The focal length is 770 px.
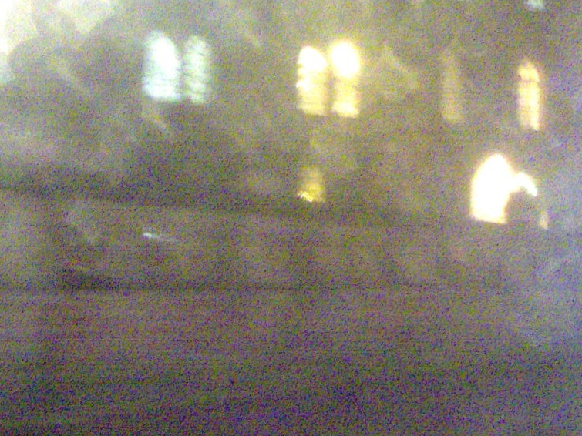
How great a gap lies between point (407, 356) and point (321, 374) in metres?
2.11

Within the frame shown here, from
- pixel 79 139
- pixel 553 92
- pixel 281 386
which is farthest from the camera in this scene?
pixel 553 92

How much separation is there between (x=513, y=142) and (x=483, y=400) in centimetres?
1927

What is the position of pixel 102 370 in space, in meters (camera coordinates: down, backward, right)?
(1.42, -7.13, -1.79)

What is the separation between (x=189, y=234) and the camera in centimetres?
824

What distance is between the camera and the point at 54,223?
6.67 meters

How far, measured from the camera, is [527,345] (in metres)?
14.5

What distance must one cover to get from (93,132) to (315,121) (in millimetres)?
7162

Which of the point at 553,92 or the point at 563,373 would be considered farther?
the point at 553,92

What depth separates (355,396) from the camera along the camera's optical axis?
885 cm

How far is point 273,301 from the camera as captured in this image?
9.10 m

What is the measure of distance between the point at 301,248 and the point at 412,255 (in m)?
2.69

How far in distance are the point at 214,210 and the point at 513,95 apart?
2085cm

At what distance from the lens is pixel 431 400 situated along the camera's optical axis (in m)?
8.88

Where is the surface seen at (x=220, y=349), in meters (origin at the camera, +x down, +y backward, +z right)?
(1.40, -8.46, -0.78)

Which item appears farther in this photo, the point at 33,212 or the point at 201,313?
the point at 201,313

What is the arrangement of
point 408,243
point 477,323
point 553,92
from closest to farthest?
point 408,243
point 477,323
point 553,92

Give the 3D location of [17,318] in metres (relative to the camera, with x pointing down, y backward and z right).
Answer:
(0.83, -6.34, -2.37)

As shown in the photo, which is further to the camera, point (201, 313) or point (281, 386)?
point (281, 386)

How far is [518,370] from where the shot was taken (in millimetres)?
11871

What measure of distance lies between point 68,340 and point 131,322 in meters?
0.78

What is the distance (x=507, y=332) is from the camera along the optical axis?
1401 centimetres

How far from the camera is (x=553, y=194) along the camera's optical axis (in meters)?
28.1
